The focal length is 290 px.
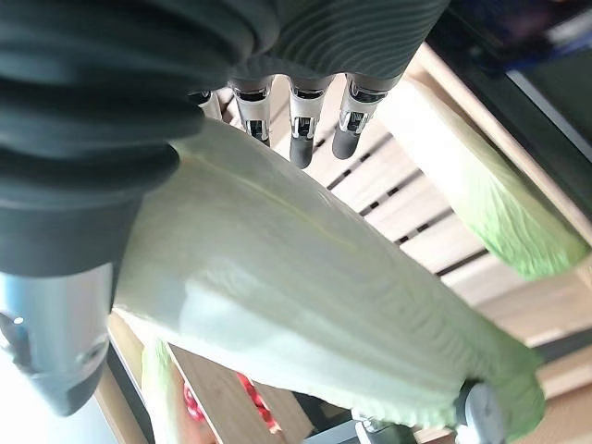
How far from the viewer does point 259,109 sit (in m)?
0.118

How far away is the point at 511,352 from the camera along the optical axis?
140 millimetres

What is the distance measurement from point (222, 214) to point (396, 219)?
0.501m

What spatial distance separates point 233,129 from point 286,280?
0.049 meters

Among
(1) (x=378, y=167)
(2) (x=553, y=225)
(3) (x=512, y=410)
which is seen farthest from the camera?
(1) (x=378, y=167)

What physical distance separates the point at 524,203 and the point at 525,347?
0.853 ft

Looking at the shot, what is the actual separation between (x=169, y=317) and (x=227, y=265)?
0.072ft

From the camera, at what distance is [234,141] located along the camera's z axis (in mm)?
88

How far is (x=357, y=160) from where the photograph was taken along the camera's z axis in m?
0.542

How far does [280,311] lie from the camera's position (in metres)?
0.088

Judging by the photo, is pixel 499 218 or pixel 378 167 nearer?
pixel 499 218

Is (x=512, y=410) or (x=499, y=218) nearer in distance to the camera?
(x=512, y=410)

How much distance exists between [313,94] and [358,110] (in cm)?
2.5

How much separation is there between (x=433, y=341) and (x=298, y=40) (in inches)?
4.29

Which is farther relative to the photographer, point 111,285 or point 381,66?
point 381,66

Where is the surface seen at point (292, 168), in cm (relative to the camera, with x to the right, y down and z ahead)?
(0.4, -2.1, 9.4)

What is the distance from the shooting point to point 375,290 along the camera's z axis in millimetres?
96

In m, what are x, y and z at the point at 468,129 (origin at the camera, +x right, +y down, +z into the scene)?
(0.232, -0.129, 0.363)

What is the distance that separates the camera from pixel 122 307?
8.1 centimetres

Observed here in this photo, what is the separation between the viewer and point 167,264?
79mm

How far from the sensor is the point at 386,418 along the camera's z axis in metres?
0.117

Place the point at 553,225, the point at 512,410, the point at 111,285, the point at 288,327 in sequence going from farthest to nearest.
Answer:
the point at 553,225 → the point at 512,410 → the point at 288,327 → the point at 111,285

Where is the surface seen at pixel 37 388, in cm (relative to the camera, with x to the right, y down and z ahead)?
(-5.3, 3.3, 6.4)
